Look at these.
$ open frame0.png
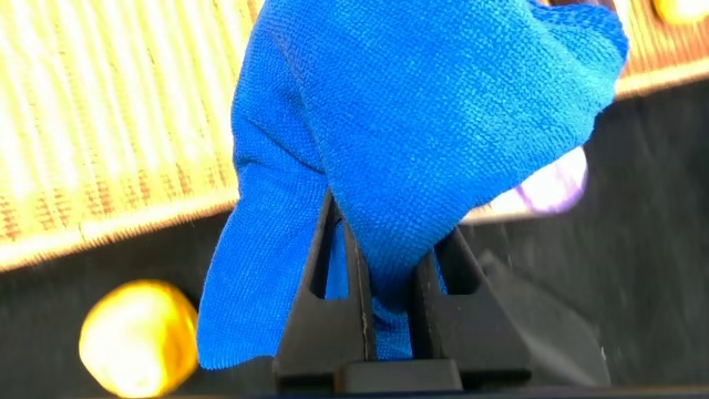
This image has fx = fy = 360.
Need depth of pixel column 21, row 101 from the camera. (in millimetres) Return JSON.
{"estimate_mm": 252}

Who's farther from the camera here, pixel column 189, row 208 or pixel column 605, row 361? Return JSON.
{"estimate": "pixel column 605, row 361"}

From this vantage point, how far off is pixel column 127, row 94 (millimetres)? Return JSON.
{"estimate_mm": 272}

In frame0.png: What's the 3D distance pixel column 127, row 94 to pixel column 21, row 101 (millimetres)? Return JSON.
{"estimate_mm": 67}

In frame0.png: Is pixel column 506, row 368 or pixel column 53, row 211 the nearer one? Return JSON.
{"estimate": "pixel column 506, row 368"}

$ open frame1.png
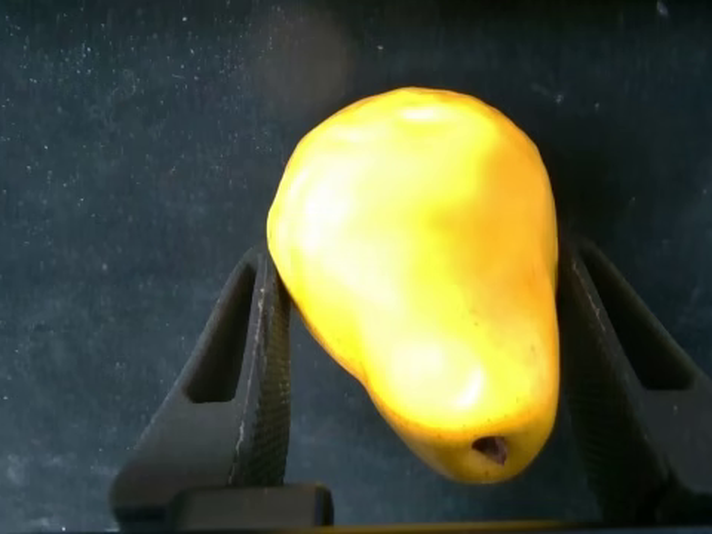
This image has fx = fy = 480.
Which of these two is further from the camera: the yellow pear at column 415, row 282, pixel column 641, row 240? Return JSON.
{"estimate": "pixel column 641, row 240"}

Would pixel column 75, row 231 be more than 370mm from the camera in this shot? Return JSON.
{"estimate": false}

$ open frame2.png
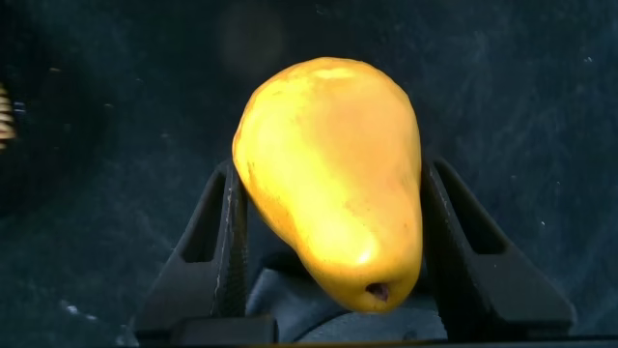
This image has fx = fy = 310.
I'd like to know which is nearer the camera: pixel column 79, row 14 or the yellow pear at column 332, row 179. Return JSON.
{"estimate": "yellow pear at column 332, row 179"}

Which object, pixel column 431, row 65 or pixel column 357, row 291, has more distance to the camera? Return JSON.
{"estimate": "pixel column 431, row 65"}

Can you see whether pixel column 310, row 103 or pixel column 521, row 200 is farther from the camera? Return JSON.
{"estimate": "pixel column 521, row 200"}

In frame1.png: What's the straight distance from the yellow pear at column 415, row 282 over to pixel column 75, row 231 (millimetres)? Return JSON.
{"estimate_mm": 116}

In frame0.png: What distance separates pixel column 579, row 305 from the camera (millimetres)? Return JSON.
{"estimate_mm": 382}

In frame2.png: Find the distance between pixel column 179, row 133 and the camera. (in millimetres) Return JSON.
{"estimate_mm": 140}

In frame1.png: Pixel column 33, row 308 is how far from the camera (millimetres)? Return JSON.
{"estimate_mm": 161}

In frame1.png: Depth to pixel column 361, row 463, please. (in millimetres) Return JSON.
{"estimate_mm": 183}

